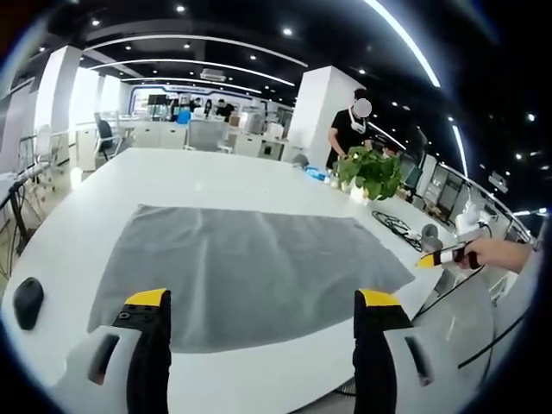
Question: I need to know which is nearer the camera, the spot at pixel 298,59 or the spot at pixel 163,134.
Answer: the spot at pixel 163,134

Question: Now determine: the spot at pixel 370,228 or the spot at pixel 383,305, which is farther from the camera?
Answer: the spot at pixel 370,228

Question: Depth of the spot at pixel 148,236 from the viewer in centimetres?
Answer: 29.9cm

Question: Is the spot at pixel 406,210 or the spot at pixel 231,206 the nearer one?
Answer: the spot at pixel 231,206

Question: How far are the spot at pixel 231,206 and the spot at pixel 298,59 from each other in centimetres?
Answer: 482.8cm

